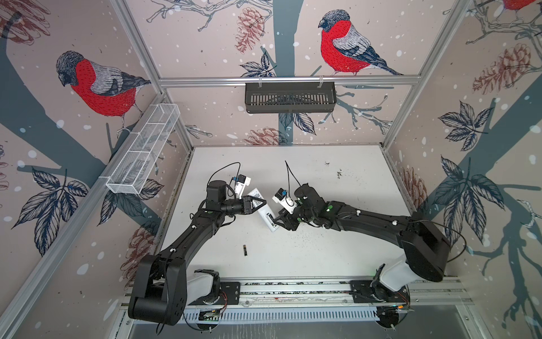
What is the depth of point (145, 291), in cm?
41.5
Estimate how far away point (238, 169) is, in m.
0.74
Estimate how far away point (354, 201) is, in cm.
99.2
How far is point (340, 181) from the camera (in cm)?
107.9
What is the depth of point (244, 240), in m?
0.88
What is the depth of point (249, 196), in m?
0.76
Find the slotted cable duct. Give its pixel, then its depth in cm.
(226, 315), 71.1 cm
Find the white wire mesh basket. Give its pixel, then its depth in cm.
(133, 172), 73.2 cm
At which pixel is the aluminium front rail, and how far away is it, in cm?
(282, 293), 76.1 cm
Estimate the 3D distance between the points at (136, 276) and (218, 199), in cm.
29.6
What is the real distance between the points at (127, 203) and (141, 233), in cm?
15.7
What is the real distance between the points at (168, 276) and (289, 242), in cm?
54.1
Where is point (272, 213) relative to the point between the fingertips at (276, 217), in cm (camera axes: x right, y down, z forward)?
-1.7, -2.0, -0.7
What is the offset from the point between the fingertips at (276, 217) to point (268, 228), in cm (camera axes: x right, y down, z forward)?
-3.3, 3.7, -1.4
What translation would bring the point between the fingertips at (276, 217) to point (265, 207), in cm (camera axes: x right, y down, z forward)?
-4.4, -4.5, -1.6
